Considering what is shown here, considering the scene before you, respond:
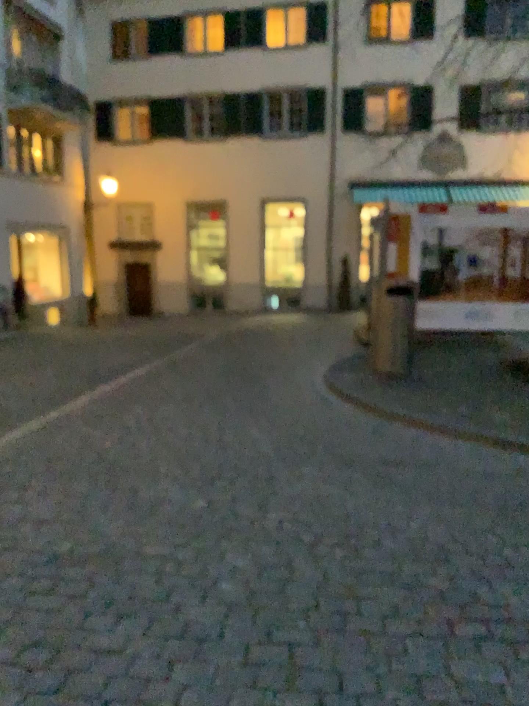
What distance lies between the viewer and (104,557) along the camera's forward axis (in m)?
2.90

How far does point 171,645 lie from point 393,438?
2963 mm

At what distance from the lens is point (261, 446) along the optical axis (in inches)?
182

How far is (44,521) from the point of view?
332 cm

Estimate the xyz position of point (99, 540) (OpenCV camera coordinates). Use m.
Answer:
(-0.84, 1.00, 3.08)

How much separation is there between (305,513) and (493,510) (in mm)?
1093

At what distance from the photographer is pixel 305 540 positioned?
3.10 metres

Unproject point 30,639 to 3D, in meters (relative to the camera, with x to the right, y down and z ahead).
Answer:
(-0.88, 1.12, 2.27)

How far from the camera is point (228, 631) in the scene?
2309 mm

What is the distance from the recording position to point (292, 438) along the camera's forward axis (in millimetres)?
4812

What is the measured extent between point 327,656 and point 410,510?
146cm

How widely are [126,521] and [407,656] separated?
5.63ft

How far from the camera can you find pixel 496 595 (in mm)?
2566

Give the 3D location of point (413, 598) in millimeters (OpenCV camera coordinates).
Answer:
(637, 1075, 2543)

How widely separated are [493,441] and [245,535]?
8.06 feet

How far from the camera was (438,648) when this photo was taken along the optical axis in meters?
2.22

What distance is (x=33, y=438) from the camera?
4.92 meters
